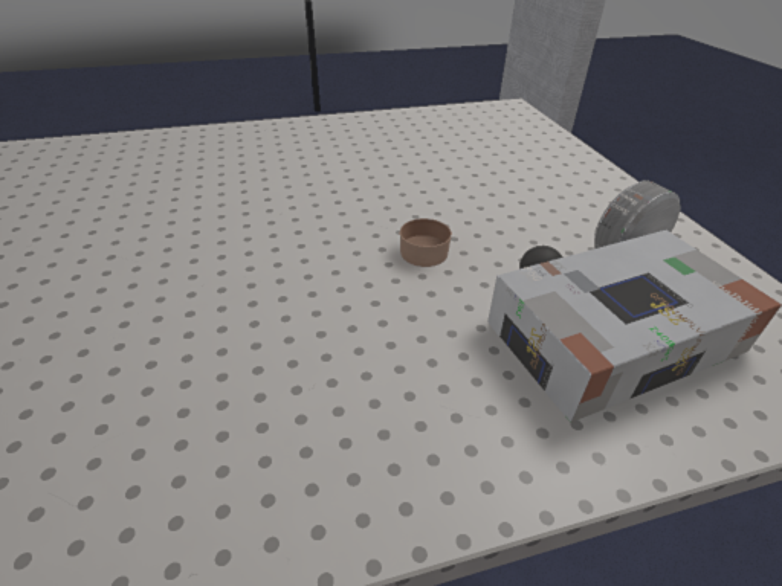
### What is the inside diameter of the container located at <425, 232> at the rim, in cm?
5.2 centimeters

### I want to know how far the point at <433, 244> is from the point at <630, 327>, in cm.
22.4 centimeters

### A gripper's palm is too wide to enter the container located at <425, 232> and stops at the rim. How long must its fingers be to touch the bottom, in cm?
2.0 centimeters

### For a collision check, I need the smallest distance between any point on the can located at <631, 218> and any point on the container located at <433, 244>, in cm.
14.2 centimeters

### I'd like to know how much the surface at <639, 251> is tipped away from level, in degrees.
0°

